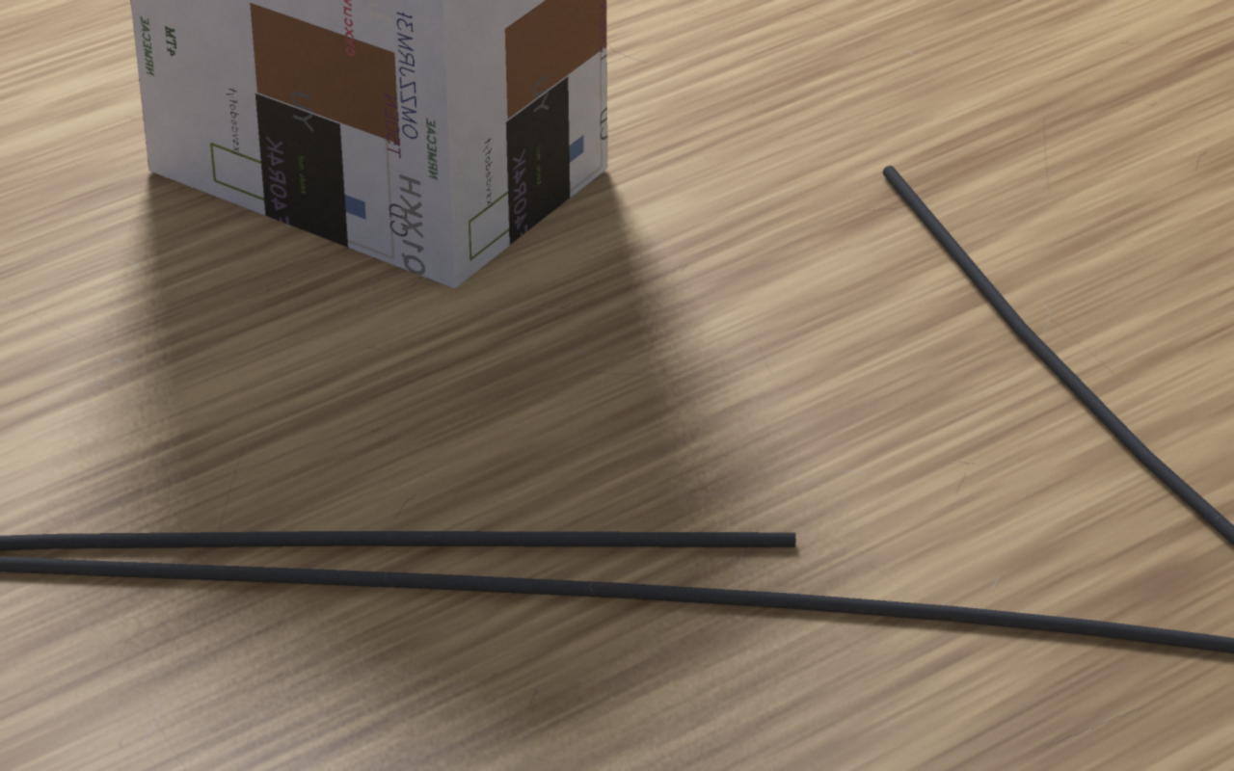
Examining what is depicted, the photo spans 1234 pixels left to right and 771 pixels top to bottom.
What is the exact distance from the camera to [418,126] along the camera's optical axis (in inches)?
26.78

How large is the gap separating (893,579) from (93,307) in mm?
195

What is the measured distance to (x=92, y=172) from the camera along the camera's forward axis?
0.74 meters

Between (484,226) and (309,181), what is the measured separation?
0.137 feet

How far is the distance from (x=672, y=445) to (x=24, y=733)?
5.89 inches

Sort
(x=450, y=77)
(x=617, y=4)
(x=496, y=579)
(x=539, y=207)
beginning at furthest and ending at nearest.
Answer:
1. (x=617, y=4)
2. (x=539, y=207)
3. (x=450, y=77)
4. (x=496, y=579)

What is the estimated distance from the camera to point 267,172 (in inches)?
28.19

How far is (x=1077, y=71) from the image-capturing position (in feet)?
2.55

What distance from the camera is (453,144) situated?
2.228 feet

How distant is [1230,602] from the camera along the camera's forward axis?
2.006 ft

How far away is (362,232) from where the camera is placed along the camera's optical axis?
70.8 cm

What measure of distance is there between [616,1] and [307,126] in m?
0.13

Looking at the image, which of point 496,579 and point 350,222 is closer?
point 496,579

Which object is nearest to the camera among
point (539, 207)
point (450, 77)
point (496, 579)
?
point (496, 579)

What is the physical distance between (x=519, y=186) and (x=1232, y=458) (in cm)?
17.1

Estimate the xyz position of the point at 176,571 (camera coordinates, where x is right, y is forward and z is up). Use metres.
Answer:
(-0.086, 0.617, -0.037)

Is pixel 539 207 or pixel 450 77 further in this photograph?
pixel 539 207

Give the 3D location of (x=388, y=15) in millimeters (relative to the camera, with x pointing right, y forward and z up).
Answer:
(-49, 669, 78)

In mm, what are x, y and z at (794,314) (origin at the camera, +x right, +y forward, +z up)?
(39, 692, 16)

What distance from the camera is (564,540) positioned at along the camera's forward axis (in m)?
0.62

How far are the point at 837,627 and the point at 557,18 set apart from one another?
0.549 feet

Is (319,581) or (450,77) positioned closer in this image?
(319,581)

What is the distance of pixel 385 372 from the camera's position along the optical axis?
0.68 metres
